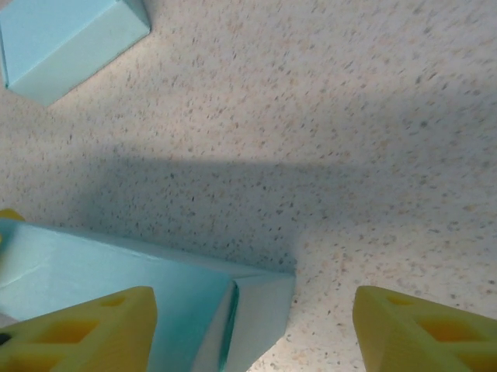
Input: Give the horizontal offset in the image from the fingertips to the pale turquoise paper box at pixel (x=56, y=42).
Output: Around 18.2 cm left.
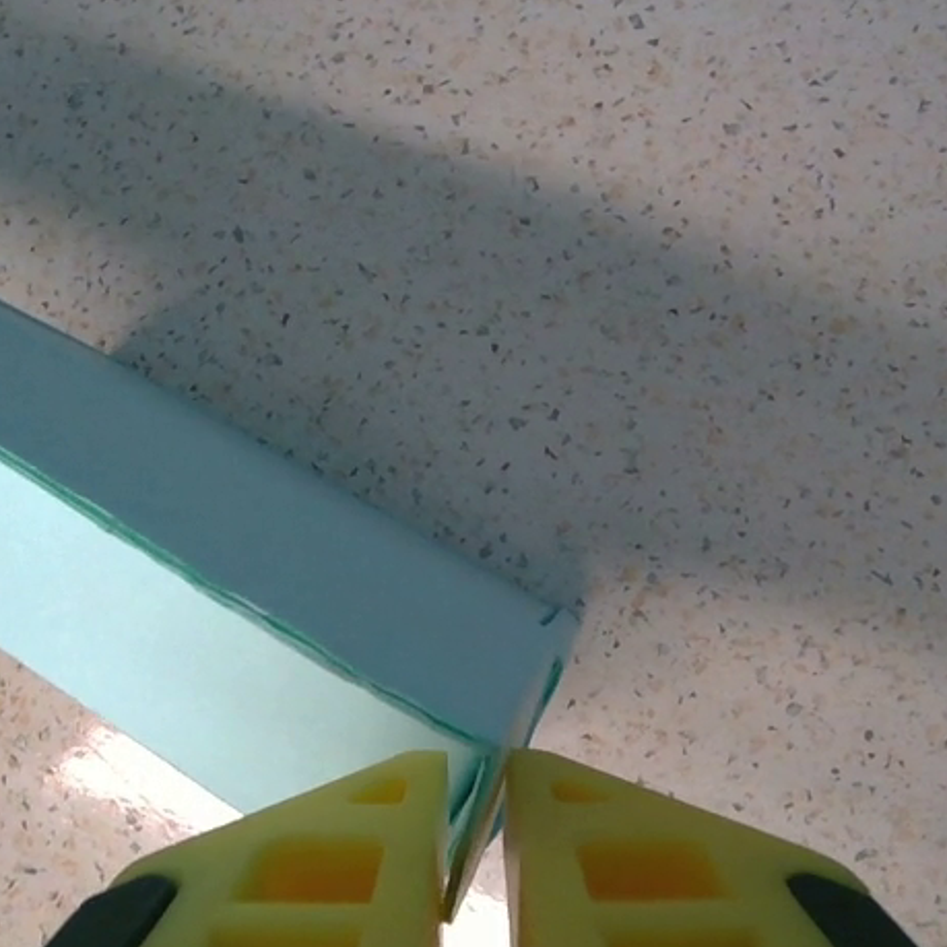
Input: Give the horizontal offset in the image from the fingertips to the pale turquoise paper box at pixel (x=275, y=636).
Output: Around 2.6 cm left.
